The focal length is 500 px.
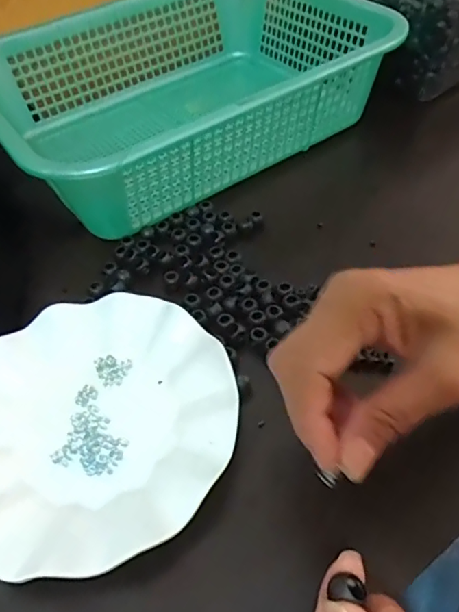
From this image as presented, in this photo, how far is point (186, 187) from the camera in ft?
1.46

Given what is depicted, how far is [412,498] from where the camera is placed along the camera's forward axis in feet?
0.99

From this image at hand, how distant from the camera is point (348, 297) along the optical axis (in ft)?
0.69

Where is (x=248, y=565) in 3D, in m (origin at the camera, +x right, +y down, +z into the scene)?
(0.011, 0.150, 0.290)

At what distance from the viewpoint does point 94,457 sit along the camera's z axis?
31.6 centimetres

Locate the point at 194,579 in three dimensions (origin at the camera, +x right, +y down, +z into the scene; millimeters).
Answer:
(-20, 154, 283)

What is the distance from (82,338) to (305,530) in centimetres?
20.1

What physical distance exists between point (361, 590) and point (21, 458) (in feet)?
0.71

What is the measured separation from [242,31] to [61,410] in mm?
528

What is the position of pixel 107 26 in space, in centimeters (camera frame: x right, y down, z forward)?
(-13.9, -31.8, 56.5)

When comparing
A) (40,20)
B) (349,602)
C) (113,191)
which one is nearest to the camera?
(349,602)

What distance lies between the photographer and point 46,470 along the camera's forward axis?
0.31 m

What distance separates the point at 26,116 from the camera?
1.824ft

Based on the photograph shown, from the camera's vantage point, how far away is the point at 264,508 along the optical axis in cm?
30.7

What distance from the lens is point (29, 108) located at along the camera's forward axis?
0.56 metres

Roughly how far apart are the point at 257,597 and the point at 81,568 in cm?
9.8

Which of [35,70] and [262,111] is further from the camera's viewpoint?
[35,70]

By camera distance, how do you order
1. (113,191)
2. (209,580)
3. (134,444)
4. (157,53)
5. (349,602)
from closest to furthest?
1. (349,602)
2. (209,580)
3. (134,444)
4. (113,191)
5. (157,53)

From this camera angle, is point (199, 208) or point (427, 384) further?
point (199, 208)

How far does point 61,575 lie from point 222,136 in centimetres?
33.3

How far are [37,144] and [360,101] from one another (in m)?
0.35

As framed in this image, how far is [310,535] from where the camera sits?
0.982 feet
